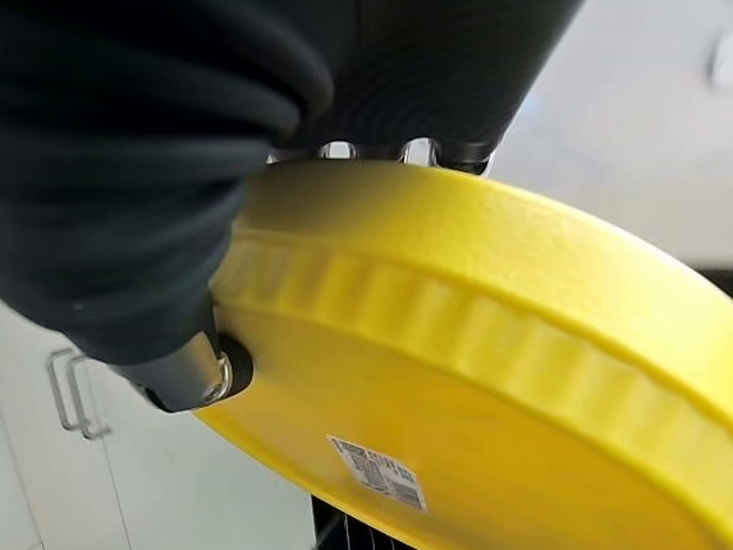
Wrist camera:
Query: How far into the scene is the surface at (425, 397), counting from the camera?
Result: 92 mm.
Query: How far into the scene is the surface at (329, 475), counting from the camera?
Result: 197 mm.
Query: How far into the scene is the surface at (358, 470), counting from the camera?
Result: 167 mm.
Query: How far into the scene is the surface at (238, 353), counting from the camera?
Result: 107 mm.
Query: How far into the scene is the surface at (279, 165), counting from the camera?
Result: 91 mm.
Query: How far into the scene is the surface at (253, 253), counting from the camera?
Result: 80 mm.
